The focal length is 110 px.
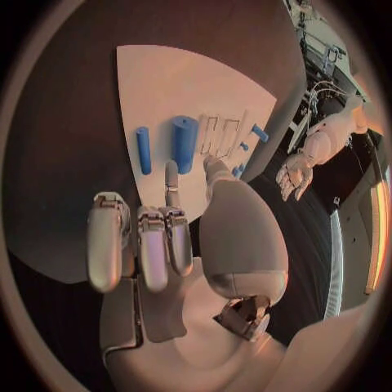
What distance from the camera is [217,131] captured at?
6.68 inches

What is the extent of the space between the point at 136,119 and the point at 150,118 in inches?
0.69

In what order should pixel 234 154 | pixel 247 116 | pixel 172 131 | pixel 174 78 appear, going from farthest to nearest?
pixel 234 154, pixel 247 116, pixel 172 131, pixel 174 78

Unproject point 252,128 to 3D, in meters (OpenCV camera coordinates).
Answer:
(0.150, -0.136, 0.241)

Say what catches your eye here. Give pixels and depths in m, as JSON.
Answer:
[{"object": "thick blue block", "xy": [183, 143], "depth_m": 0.129}]

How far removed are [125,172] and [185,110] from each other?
10.6 centimetres

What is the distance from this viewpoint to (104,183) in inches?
4.78

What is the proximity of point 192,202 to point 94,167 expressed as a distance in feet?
0.783

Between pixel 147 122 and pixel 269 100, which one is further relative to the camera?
pixel 269 100

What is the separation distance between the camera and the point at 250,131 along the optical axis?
0.244 meters

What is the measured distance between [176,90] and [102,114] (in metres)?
0.084

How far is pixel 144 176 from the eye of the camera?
0.157 m

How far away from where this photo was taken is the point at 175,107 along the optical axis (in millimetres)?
122

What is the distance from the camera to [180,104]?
4.89 inches

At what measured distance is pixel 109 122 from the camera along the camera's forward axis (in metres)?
0.087

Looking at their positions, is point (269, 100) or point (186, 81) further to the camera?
point (269, 100)

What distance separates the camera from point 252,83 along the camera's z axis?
155 mm

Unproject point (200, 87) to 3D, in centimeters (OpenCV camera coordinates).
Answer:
(1.0, -11.4, 12.1)
